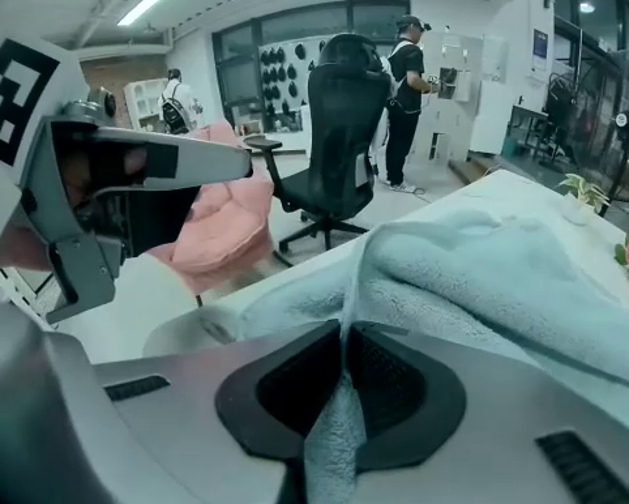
Q: I want to know how far the spot at (231, 122) is from the camera.
A: 11.4 ft
Q: If I drew a straight line from the spot at (329, 170) to the spot at (497, 78), how long would it be?
A: 9.6 ft
Q: What distance separates the spot at (188, 80) from the camera?
A: 8.9 ft
